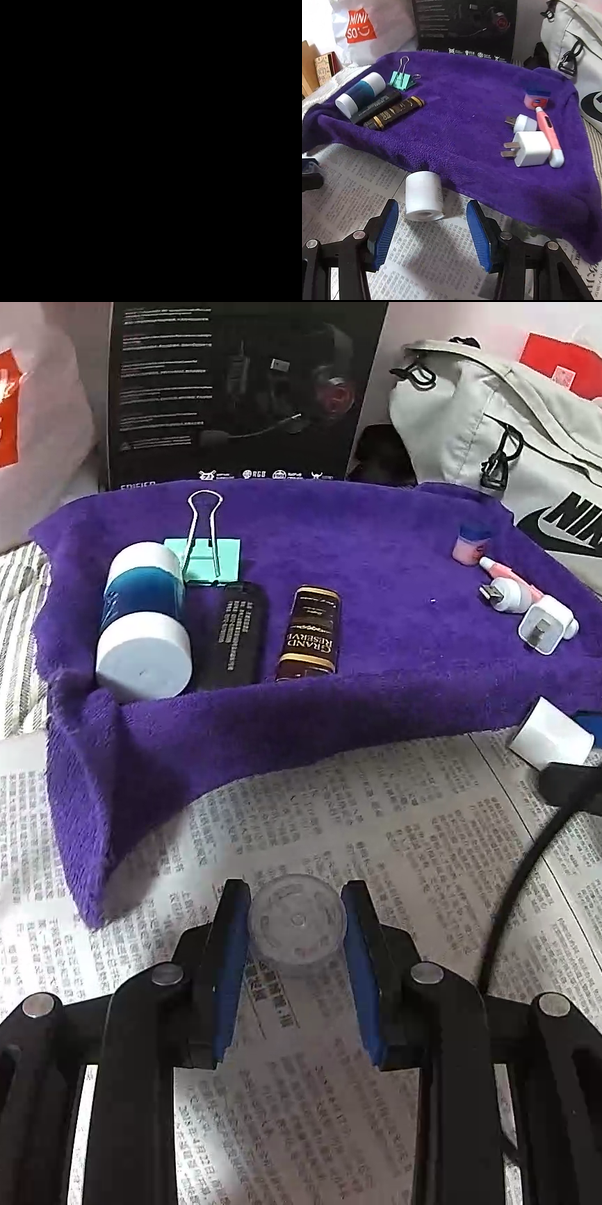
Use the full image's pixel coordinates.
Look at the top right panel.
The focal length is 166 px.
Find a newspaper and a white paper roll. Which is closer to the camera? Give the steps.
Newspaper: at (354, 193), depth ≈ 14.9 cm
White paper roll: at (424, 197), depth ≈ 11.0 cm
Compare the depths: 11.0 < 14.9
Closer to the camera: white paper roll
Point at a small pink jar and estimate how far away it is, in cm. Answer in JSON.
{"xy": [536, 99], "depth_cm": 17.0}
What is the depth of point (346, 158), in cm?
17.6
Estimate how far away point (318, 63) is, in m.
0.556
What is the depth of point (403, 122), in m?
0.191
